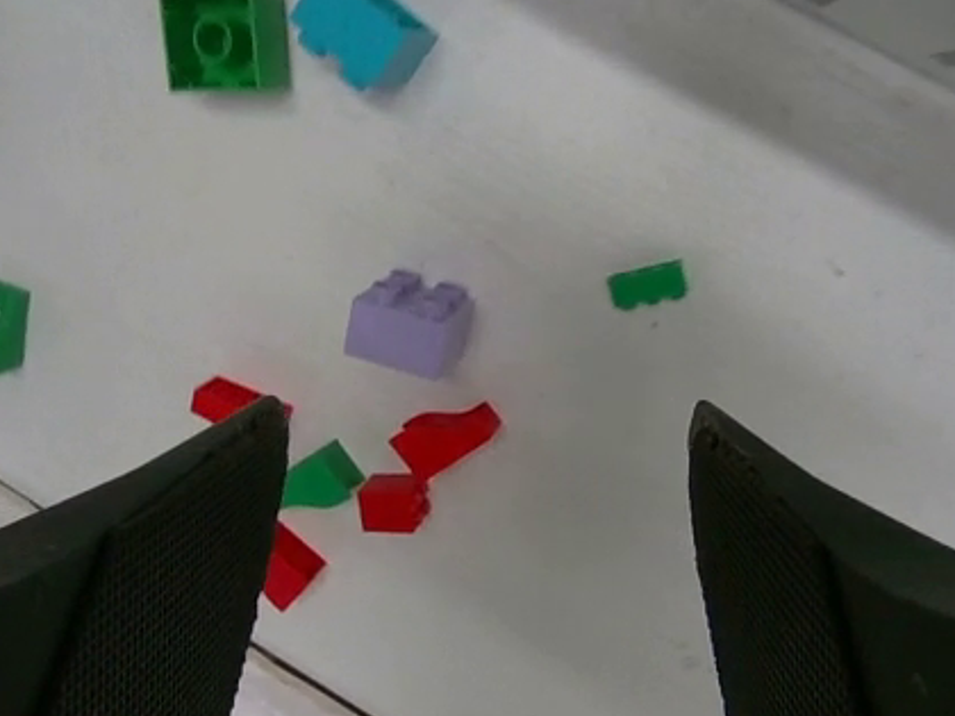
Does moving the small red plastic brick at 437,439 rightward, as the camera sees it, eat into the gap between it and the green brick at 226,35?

No.

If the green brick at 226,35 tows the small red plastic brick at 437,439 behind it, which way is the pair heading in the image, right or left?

Left.

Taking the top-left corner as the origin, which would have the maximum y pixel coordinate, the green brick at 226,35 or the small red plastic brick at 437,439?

The small red plastic brick.

